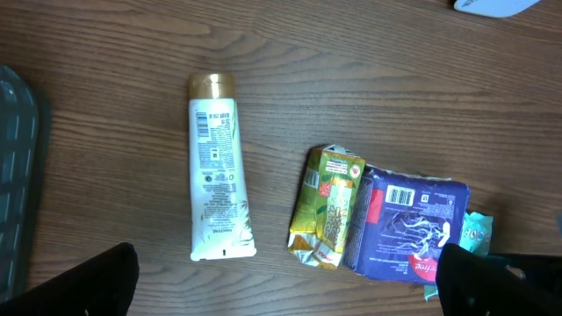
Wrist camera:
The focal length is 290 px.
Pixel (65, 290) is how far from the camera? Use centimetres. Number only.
6.6

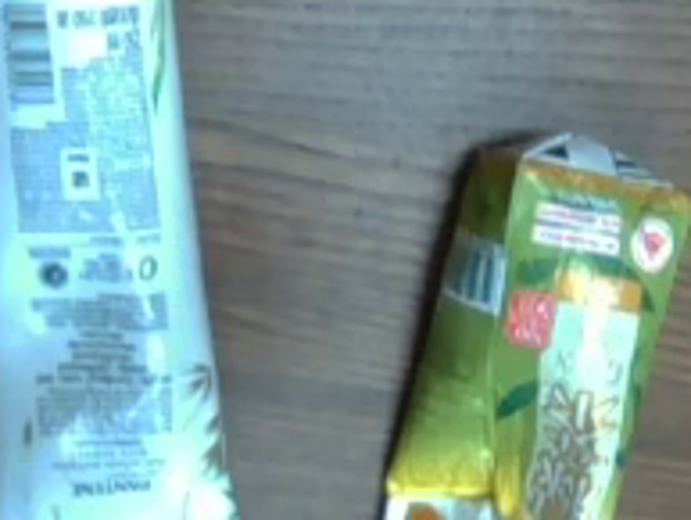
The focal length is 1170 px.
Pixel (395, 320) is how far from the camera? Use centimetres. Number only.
35.5

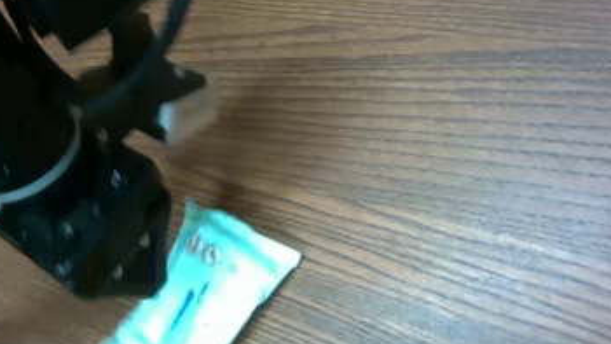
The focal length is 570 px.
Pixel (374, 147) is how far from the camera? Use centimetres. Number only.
38.4

